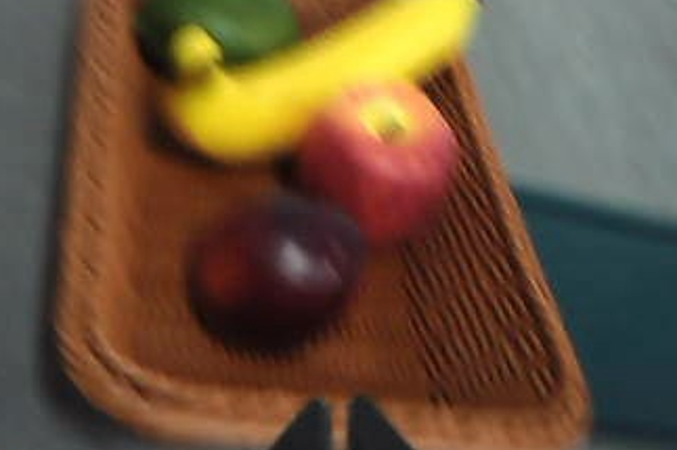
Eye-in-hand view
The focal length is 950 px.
[request] Should the end effector go left or right so it's aligned with the banana @ (x=315, y=72)?
[reply] Left.
[request] What's the approach distance from the fingertips to the red apple @ (x=378, y=158)?
[reply] 27.1 centimeters.
[request] Fingertips to the wicker basket @ (x=105, y=220), what's the distance?
[reply] 21.6 centimeters.
[request] Verify: TCP axis passes within 2 centimeters of the red apple @ (x=378, y=158). (yes/no)
[reply] No.
[request] How far does the green fruit @ (x=216, y=17) sit from the gripper fingertips?
[reply] 34.6 centimeters.
